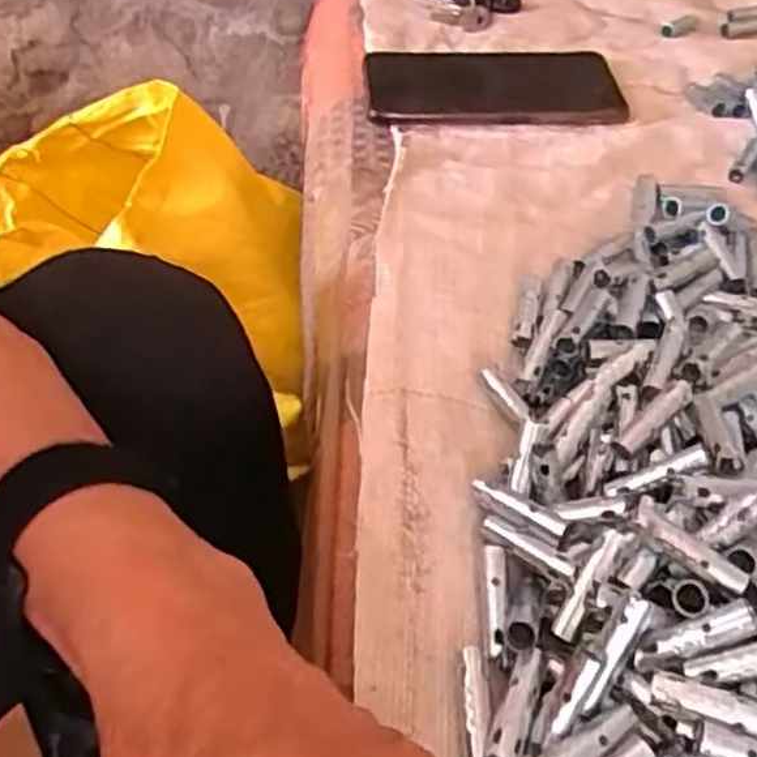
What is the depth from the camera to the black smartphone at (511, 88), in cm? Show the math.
Edge pixels: (366, 88), (621, 90)
Actual size parallel to the image plane ≈ 16.8 cm
Apparent size = √((621 - 366)² + (90 - 88)²) = 255 px
Focal length ≈ 870 px
Distance from the camera = focal length × actual size / apparent size = 870 × 16.8 / 255 = 57.3 cm
